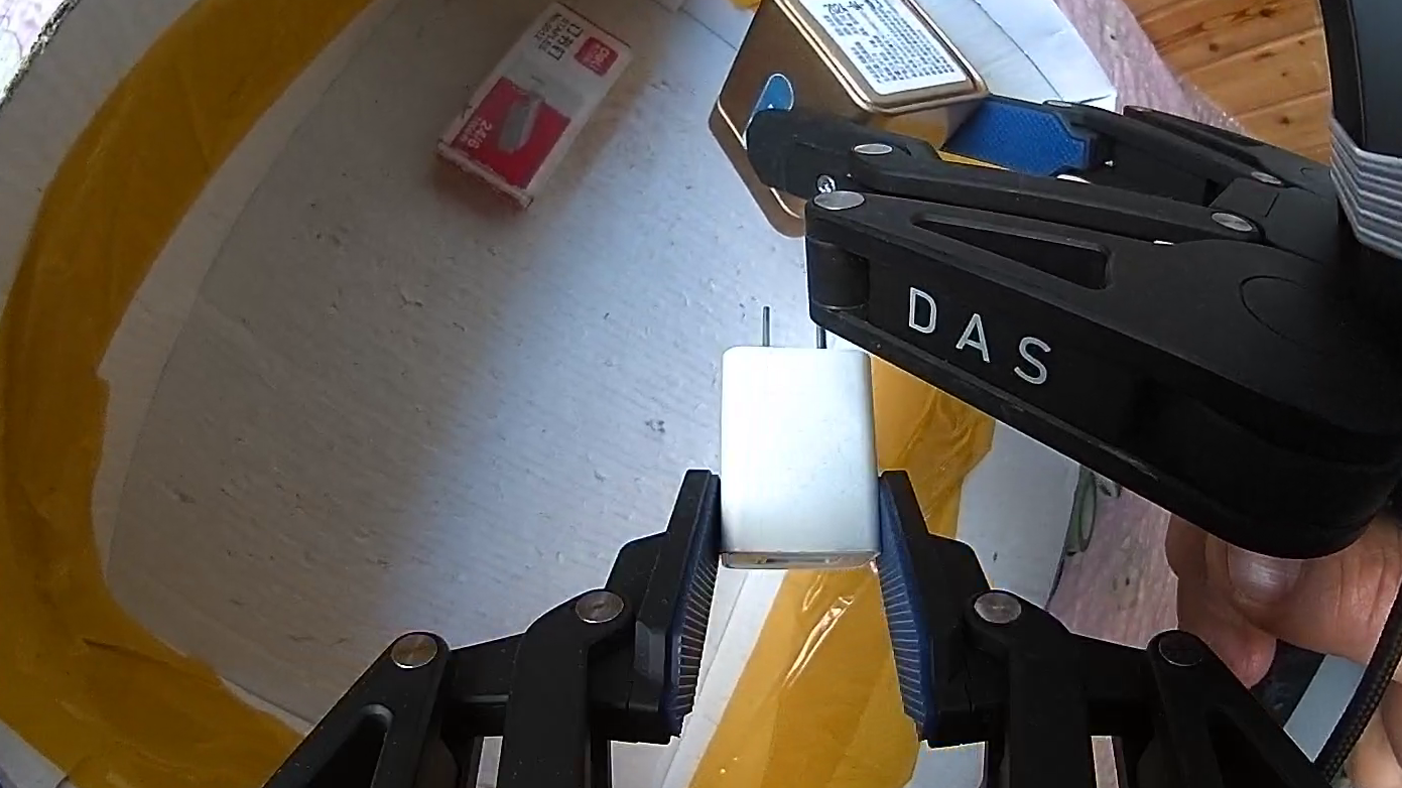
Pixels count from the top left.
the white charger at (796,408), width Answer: Around 2.9 cm, I'd say.
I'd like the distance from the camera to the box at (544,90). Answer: Estimated at 18.2 cm.
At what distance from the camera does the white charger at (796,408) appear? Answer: 11.9 cm or so.
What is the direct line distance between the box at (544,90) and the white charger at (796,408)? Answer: About 13.9 cm apart.
